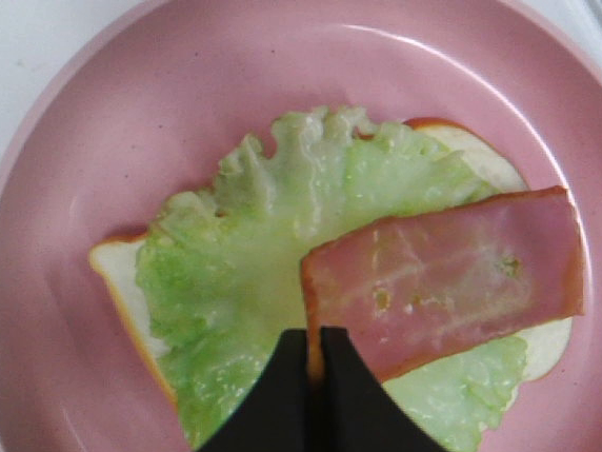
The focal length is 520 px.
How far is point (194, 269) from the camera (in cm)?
14.4
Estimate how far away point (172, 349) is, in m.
0.145
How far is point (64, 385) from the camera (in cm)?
15.3
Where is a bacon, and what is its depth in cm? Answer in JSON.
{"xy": [425, 287], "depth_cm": 14.6}
